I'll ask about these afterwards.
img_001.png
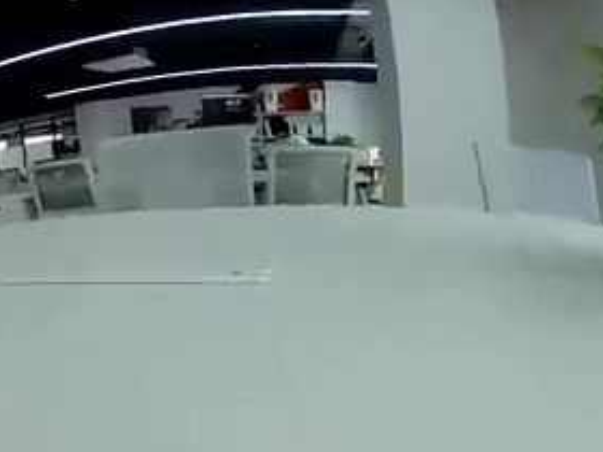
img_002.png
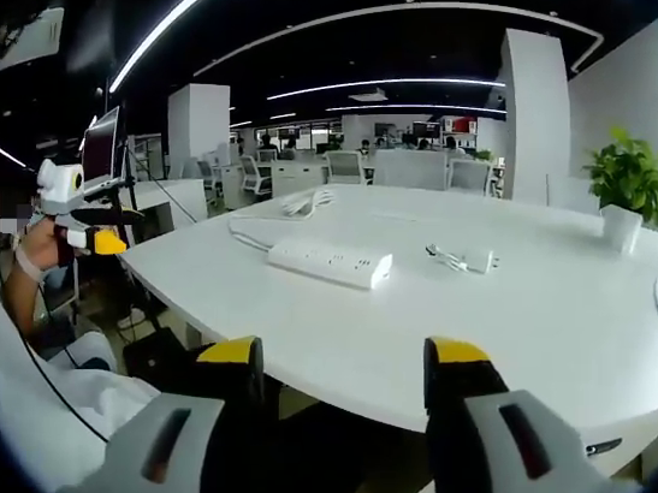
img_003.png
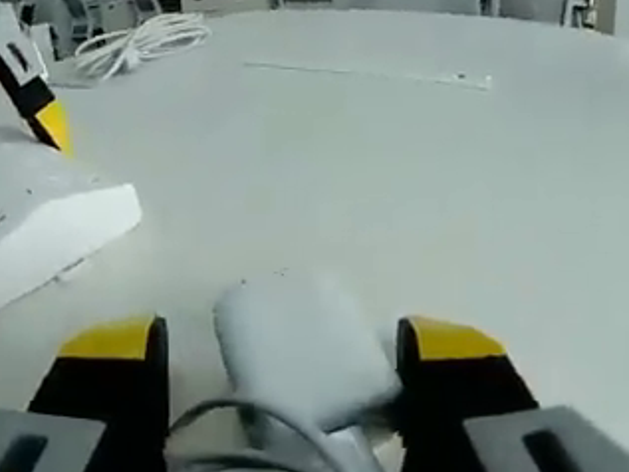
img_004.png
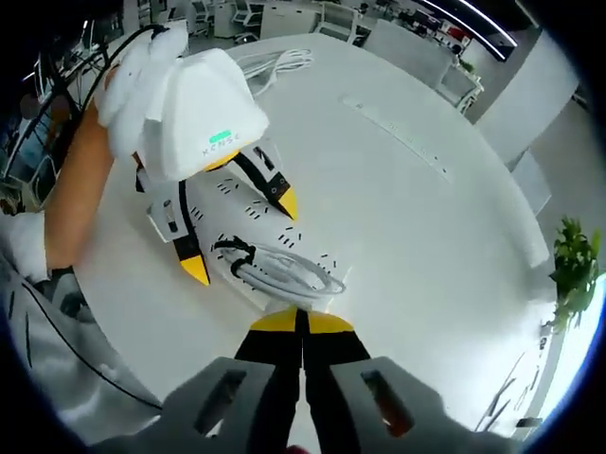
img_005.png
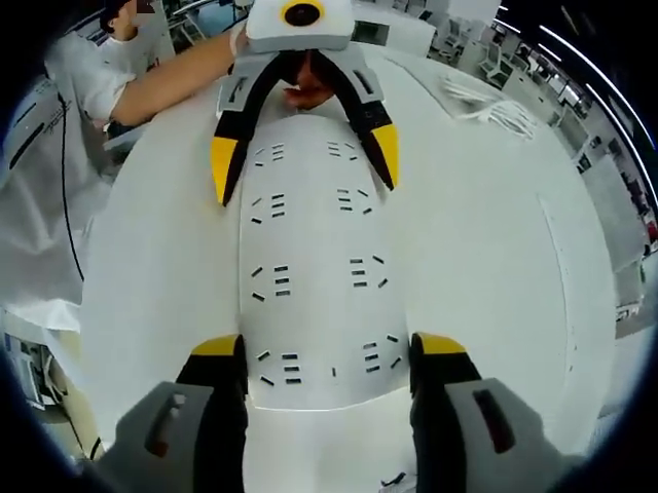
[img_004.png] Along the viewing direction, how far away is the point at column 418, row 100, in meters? Approx. 0.46 m
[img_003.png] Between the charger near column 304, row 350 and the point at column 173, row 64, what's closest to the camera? The charger near column 304, row 350
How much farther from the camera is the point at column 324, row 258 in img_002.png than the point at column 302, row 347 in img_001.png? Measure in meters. 0.14 m
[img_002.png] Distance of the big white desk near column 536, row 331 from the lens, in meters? Approx. 0.23 m
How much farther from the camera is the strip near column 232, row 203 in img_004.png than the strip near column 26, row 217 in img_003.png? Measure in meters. 0.05 m
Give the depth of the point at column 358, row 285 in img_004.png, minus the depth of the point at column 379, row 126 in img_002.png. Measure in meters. -4.55 m
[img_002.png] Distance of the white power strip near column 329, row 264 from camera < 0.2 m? No
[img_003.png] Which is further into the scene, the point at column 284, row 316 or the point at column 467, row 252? The point at column 467, row 252
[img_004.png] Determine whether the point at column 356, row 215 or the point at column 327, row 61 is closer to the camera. The point at column 356, row 215
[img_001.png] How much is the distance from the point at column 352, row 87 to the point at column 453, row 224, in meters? Approx. 4.90 m
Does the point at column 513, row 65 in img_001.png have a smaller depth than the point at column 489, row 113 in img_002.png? Yes
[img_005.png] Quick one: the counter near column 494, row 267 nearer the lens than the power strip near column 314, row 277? No
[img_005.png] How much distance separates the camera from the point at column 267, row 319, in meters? Approx. 0.10 m
